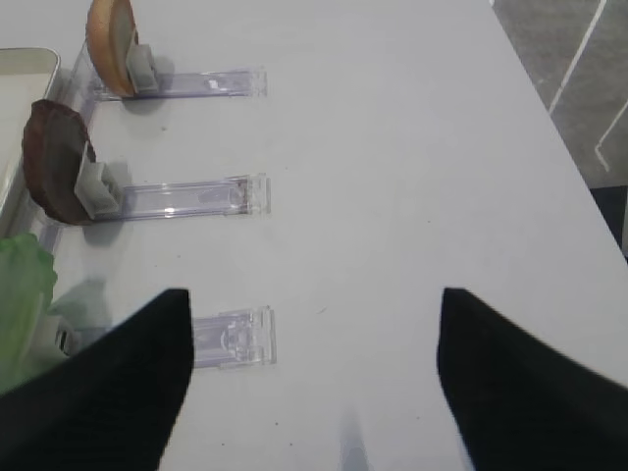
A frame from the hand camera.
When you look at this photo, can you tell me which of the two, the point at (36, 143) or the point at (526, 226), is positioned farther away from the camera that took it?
My answer is the point at (526, 226).

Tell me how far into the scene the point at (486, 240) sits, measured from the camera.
37.6 centimetres.

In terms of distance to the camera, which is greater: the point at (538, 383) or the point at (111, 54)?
The point at (111, 54) is the more distant one.

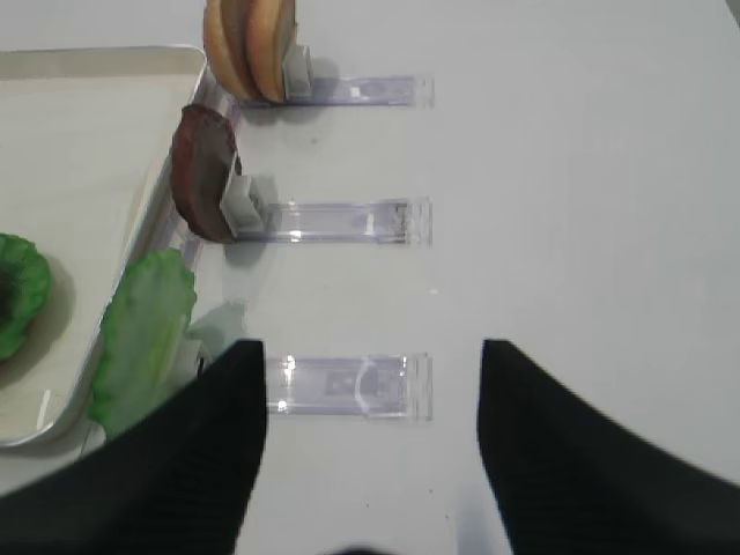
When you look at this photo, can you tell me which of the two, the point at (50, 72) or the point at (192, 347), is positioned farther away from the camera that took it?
My answer is the point at (50, 72).

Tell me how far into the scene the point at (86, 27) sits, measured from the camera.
59.8 centimetres.

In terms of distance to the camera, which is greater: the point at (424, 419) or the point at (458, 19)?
The point at (458, 19) is the more distant one.

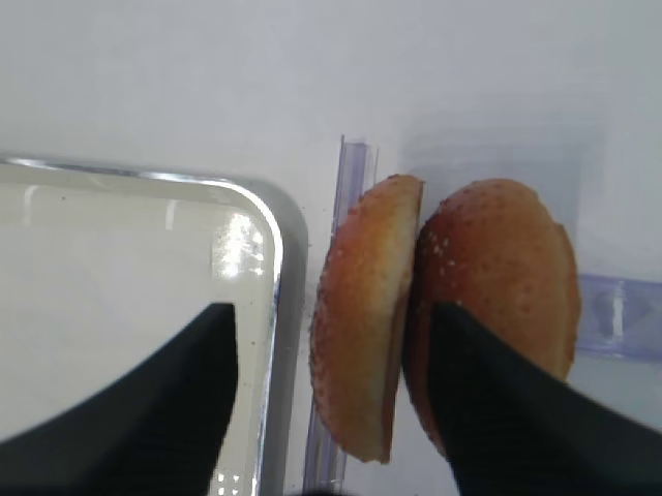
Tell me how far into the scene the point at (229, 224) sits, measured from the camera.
22.9 centimetres.

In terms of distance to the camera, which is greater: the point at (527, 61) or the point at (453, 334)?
The point at (527, 61) is the more distant one.

